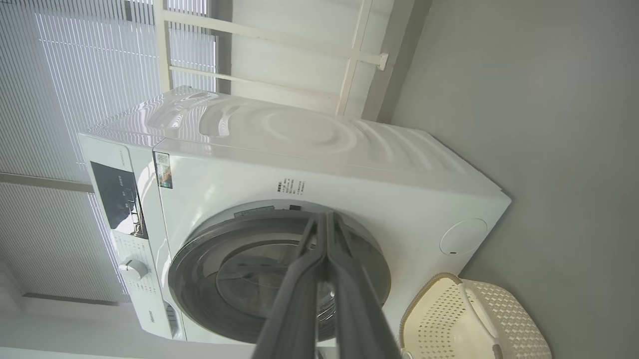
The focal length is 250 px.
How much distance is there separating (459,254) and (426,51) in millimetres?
819

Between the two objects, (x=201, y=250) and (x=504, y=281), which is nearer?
(x=201, y=250)

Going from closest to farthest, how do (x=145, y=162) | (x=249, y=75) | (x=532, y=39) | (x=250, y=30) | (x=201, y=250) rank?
(x=145, y=162)
(x=201, y=250)
(x=532, y=39)
(x=250, y=30)
(x=249, y=75)

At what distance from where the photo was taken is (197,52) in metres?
1.216

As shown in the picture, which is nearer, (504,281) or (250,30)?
(504,281)

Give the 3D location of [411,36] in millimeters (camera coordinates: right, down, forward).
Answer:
(386, -678, 1009)

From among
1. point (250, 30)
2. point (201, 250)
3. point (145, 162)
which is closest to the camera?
point (145, 162)

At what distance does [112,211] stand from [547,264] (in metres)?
0.817

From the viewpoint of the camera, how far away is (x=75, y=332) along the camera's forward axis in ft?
6.008

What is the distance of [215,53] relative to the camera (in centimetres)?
121.8

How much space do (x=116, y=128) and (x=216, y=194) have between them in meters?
0.199

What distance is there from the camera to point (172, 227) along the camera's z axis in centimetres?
47.2

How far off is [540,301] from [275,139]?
1.978 feet

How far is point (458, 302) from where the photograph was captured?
58.9cm

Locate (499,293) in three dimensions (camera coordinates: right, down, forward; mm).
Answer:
(361, 191, 479)

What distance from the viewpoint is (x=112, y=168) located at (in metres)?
0.405

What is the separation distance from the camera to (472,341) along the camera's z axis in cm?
58.2

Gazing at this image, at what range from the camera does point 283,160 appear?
0.447m

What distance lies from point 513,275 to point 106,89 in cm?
193.1

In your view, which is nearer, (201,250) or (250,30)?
(201,250)

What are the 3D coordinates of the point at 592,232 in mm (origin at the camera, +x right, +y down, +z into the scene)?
(441, 54, 373)

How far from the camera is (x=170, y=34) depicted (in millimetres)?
1171

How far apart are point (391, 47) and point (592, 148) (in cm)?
96.8
